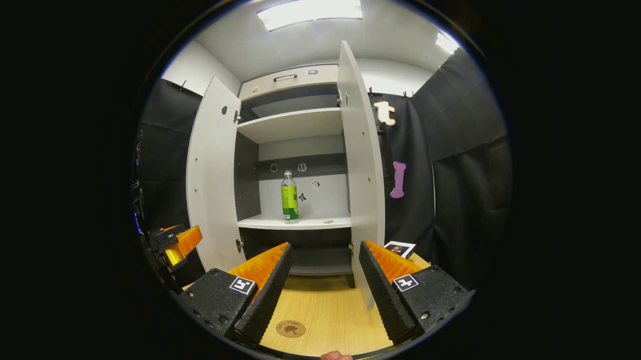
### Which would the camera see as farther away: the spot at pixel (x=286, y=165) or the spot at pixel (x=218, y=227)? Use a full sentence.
Of the spot at pixel (x=286, y=165) and the spot at pixel (x=218, y=227), the one farther from the camera is the spot at pixel (x=286, y=165).

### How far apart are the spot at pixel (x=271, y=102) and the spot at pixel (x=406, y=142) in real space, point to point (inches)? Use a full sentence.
Between the spot at pixel (x=271, y=102) and the spot at pixel (x=406, y=142), the distance is 38.8 inches.

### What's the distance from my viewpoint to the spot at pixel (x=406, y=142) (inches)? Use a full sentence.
The spot at pixel (x=406, y=142) appears at a camera distance of 38.0 inches.

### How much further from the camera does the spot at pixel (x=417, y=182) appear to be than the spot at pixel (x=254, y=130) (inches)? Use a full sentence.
The spot at pixel (x=417, y=182) is more remote from the camera than the spot at pixel (x=254, y=130) by 14.1 inches.

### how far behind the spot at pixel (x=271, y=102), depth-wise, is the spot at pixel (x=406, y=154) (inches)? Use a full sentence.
Relative to the camera, the spot at pixel (x=406, y=154) is deeper than the spot at pixel (x=271, y=102) by 14.3 inches.

